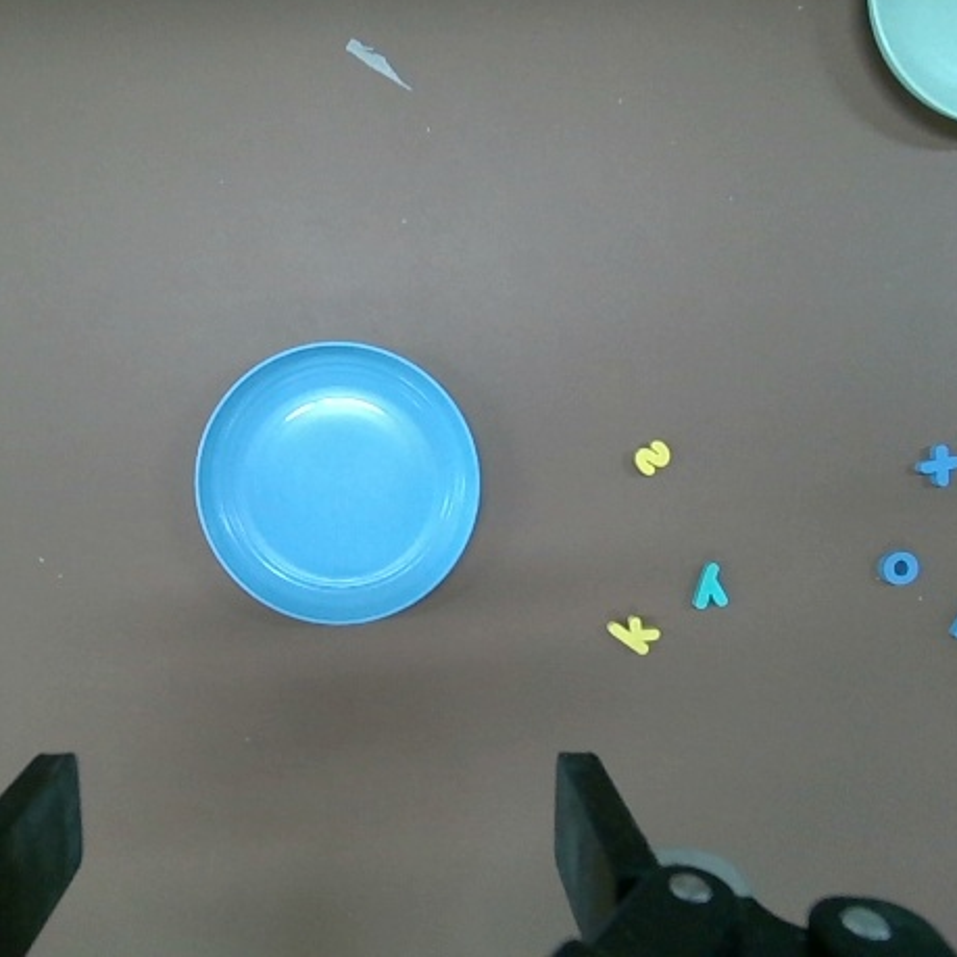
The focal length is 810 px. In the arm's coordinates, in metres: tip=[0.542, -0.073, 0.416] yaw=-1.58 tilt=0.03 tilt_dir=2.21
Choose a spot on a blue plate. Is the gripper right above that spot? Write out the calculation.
Blue plate: pixel (338, 472)
Going straight down, the gripper lands at: (373, 489)
Gap right in the image ≈ -0.025 m
Gap up in the image ≈ 0.013 m
Image right, in the arm's axes = (cos(yaw), sin(yaw)) = (cos(-1.58), sin(-1.58)) = (-0.009, -1.000)
Image up, in the arm's axes = (-sin(yaw), cos(yaw)) = (1.000, -0.009)
Move = gap right × image right + gap up × image up = -0.025 × (-0.009, -1.000) + 0.013 × (1.000, -0.009) = (0.013, 0.025) m
Target = tip + move = (0.542, -0.073) + (0.013, 0.025) = (0.555, -0.048) m
Distance to move = √(0.013² + 0.025²) = 0.028 m
Lined up (within 0.02 m)? 0.028 ≥ 0.02, so no
